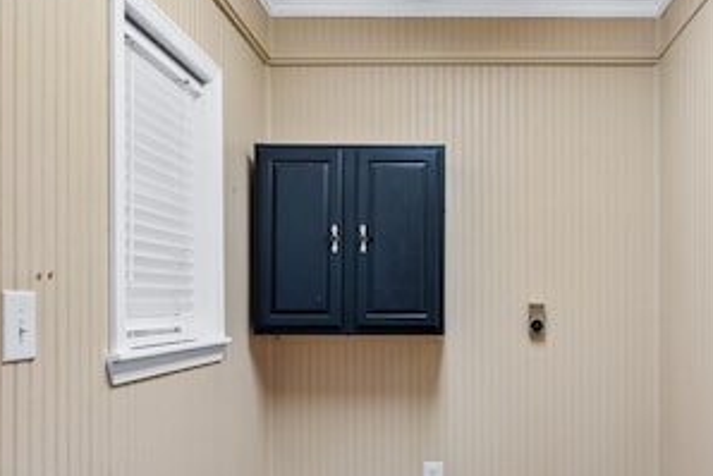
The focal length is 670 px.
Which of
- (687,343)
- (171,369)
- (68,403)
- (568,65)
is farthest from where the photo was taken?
(568,65)

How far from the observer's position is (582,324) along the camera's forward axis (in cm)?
288

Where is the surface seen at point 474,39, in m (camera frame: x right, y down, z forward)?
(0.55, -0.88, 3.01)

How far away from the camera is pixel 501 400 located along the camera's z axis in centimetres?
290

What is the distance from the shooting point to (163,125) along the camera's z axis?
2.28m

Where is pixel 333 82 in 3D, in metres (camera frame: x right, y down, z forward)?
(-0.08, -0.69, 3.14)

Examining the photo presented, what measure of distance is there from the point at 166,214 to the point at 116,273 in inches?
20.0

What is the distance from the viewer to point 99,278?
5.62 feet

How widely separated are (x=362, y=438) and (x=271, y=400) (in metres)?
0.44

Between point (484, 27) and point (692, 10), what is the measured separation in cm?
89

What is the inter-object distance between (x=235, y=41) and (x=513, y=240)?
1404 millimetres

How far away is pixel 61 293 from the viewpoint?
1.54 metres

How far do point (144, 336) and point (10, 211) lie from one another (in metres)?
0.78

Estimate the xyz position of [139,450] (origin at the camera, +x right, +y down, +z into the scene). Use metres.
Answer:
(-0.56, 0.58, 1.87)

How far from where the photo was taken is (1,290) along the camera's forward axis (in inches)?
52.9

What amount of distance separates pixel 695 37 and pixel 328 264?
66.7 inches

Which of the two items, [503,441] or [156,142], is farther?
[503,441]

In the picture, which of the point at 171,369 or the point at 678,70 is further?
the point at 678,70

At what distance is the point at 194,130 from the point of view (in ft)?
8.20

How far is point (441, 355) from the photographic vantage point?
116 inches

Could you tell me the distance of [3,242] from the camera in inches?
53.5

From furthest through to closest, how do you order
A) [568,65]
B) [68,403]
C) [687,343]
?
1. [568,65]
2. [687,343]
3. [68,403]

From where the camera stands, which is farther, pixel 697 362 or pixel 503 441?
pixel 503 441
